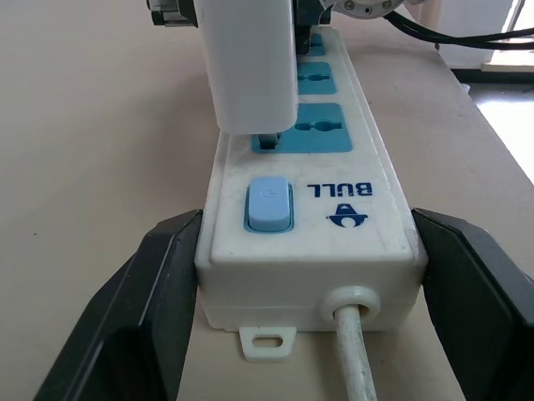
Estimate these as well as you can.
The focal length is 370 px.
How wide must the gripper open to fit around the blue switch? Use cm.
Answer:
1.2 centimeters
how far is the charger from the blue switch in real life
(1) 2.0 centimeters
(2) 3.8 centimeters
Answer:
2
